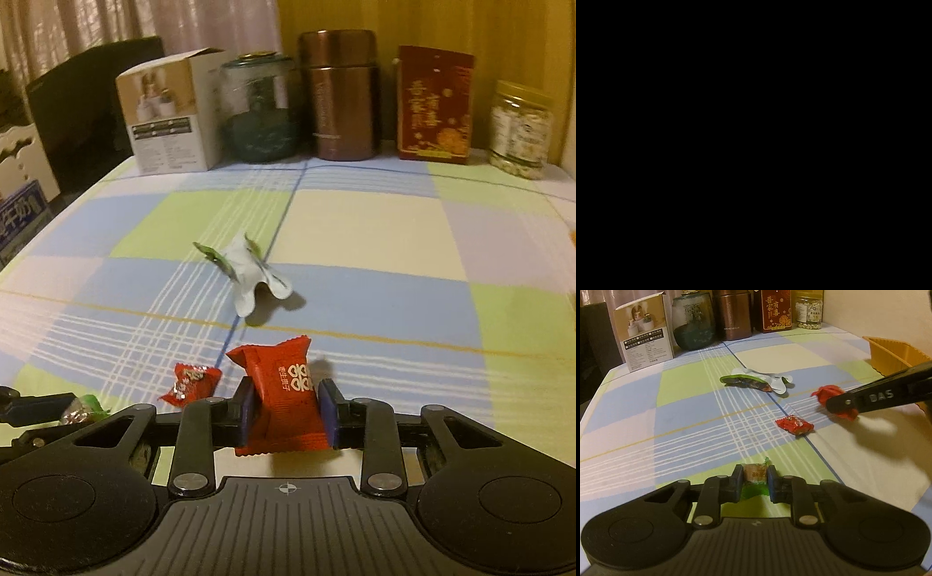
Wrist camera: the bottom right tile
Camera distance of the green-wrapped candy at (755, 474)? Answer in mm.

Roughly 143 mm.

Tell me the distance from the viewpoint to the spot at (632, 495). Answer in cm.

Somewhere near 15.2 cm.

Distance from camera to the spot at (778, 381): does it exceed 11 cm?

yep

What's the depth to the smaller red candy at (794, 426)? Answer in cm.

Estimated at 19.9 cm.

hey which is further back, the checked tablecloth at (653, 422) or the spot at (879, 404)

Looks like the checked tablecloth at (653, 422).

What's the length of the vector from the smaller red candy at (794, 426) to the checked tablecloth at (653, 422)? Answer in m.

That's roughly 0.198 m.

